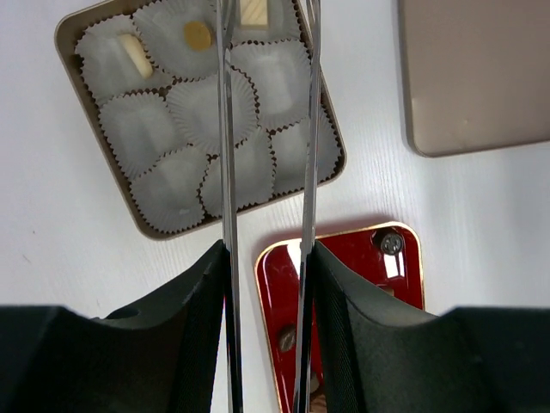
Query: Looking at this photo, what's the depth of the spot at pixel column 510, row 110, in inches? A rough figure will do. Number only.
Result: 13
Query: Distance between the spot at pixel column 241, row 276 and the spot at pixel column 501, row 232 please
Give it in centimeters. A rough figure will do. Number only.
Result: 28
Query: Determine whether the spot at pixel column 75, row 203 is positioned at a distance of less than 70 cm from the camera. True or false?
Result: true
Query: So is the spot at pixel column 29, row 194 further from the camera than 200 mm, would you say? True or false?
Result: true
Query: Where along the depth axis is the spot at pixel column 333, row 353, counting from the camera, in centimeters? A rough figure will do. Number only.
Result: 9
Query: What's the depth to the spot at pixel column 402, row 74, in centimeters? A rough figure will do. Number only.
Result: 32
